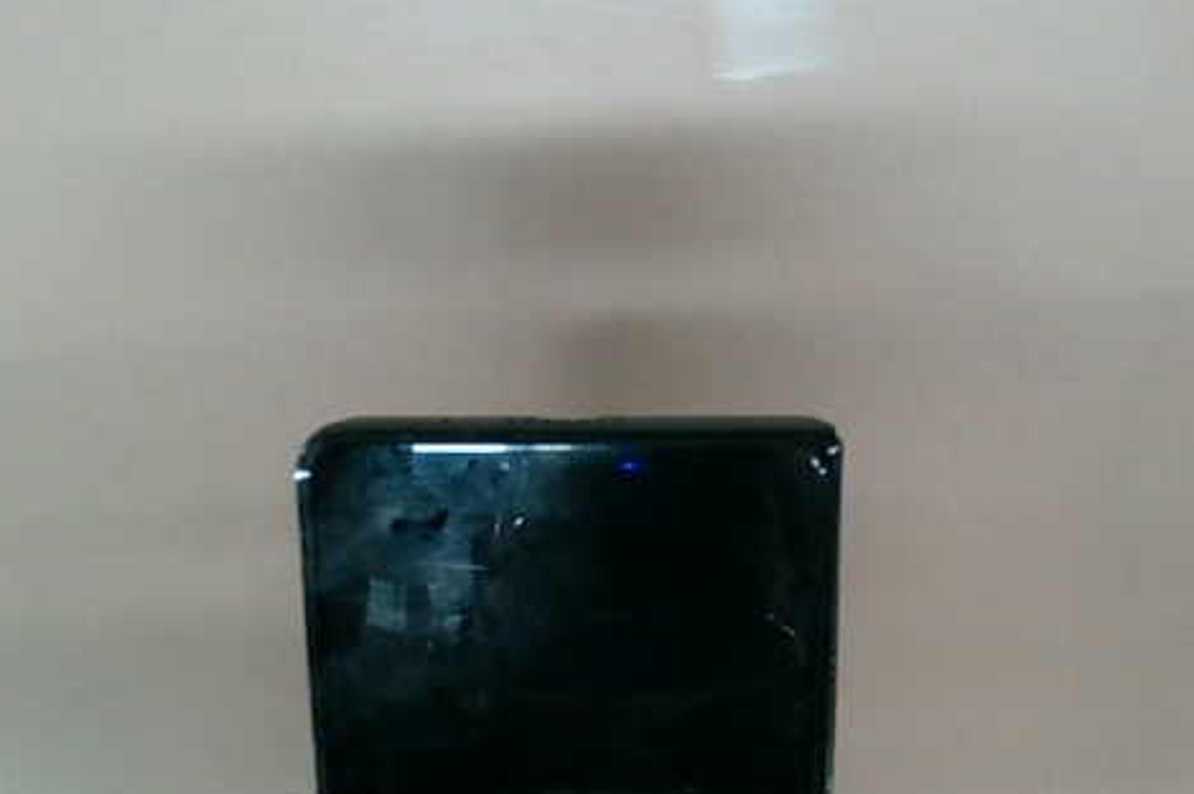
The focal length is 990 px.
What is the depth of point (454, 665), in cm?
12.9
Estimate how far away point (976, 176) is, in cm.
25.0
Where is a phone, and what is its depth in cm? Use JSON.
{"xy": [571, 617], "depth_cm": 12.7}
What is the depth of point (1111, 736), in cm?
32.1
